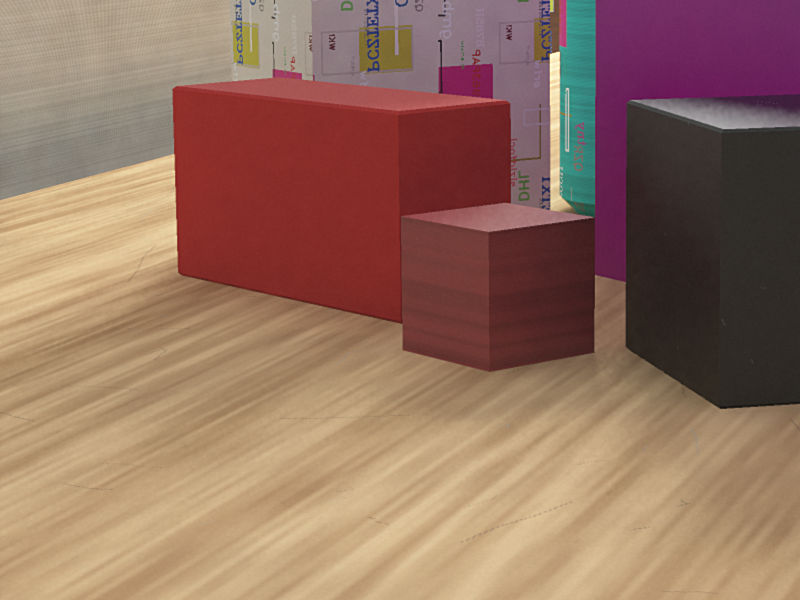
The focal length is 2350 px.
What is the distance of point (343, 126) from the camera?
680 mm

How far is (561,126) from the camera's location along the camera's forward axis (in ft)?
2.86

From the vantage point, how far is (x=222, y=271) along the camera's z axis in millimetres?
737

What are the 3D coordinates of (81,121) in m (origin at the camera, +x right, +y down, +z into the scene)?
(-0.158, -0.088, 1.166)

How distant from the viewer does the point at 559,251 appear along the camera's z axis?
2.024 ft

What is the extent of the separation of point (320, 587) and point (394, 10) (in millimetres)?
390

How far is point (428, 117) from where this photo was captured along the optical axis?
0.67 metres

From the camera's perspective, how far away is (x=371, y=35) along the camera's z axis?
0.79 metres

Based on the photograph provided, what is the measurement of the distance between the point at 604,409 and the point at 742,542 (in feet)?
0.38

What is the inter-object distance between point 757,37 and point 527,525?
0.809 feet

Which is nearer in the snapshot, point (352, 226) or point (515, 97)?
point (352, 226)

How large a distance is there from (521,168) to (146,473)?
339 mm

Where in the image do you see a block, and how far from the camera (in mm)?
(325, 183), 690 mm

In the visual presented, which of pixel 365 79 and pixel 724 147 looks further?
pixel 365 79

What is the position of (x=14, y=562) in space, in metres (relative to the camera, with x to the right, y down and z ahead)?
(-0.073, 0.050, 0.447)

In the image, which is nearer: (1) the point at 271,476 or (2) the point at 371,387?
(1) the point at 271,476

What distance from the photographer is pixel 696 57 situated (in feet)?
2.27

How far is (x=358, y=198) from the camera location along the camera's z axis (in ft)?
2.23
